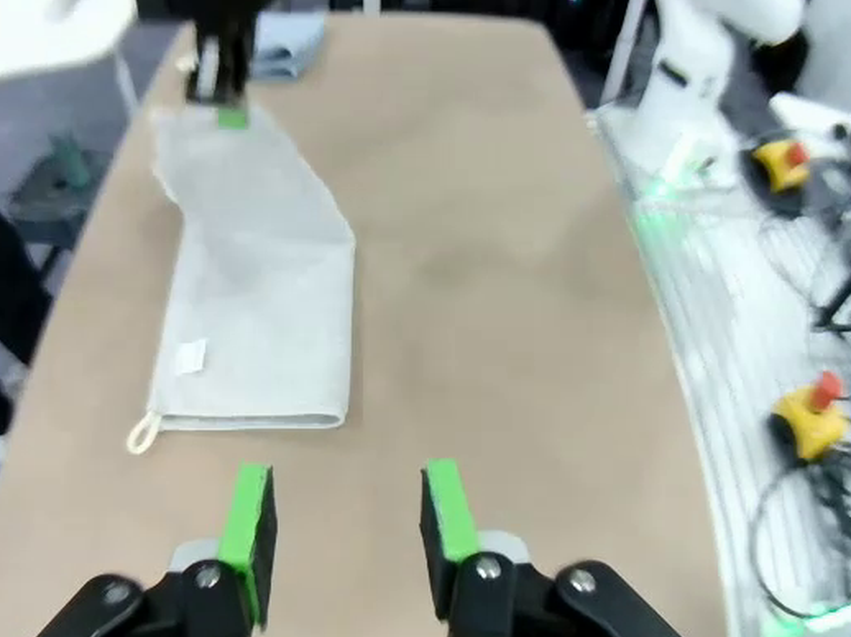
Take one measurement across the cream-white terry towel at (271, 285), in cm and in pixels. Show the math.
Real size ≈ 17.5 cm
Edges: (172, 278), (352, 292)
Size in the image = sqrt((352 - 172)^2 + (292 - 278)^2) = 181 px
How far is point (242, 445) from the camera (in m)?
0.461
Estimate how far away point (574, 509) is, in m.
0.424
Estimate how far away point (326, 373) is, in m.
0.497
